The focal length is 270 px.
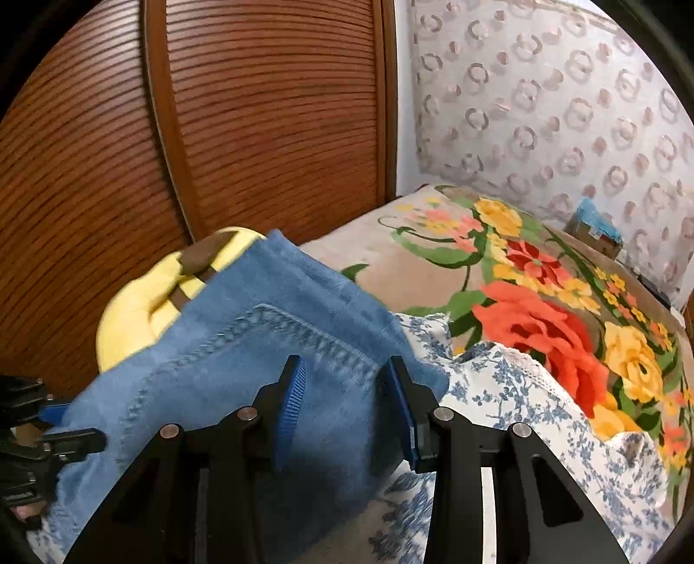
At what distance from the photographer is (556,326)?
50.3cm

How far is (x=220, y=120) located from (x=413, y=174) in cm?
158.7

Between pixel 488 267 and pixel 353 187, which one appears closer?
pixel 488 267

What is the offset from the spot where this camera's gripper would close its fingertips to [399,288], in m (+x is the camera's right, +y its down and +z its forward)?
(0.112, -0.054, 0.438)

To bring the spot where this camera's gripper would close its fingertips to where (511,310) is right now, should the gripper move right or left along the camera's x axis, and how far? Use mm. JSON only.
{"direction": "right", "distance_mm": 380}

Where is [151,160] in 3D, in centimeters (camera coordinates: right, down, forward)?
(-34.6, -24.3, 35.5)

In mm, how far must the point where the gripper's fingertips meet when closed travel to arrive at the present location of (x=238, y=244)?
425

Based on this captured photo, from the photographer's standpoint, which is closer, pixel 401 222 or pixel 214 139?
pixel 214 139

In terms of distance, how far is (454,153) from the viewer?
1446mm

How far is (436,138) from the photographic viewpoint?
4.780 feet

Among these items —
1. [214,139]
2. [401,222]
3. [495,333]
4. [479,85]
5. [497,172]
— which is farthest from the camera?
[497,172]

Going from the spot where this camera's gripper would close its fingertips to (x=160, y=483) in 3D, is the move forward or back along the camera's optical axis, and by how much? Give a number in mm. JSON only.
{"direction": "back", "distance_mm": 82}

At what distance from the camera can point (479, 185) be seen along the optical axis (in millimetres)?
1459

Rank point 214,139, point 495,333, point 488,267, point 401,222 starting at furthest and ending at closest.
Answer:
point 401,222 > point 488,267 > point 495,333 > point 214,139

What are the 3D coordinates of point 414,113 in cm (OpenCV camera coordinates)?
(44.1, -117.3, 144.2)

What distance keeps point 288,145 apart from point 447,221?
20.42 inches

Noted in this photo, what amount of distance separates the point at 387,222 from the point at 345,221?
139mm

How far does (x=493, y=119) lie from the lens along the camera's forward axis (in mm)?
1149

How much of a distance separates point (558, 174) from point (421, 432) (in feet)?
5.540

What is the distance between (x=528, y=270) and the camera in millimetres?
643

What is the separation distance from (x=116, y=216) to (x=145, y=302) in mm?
172

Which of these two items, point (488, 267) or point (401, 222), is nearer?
point (488, 267)

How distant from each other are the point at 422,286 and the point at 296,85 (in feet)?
1.787

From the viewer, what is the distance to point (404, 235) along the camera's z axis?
722mm

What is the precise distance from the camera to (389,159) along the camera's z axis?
886 mm

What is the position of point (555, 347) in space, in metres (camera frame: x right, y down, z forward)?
(0.458, 0.110, 0.463)

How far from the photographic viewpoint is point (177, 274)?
43.7cm
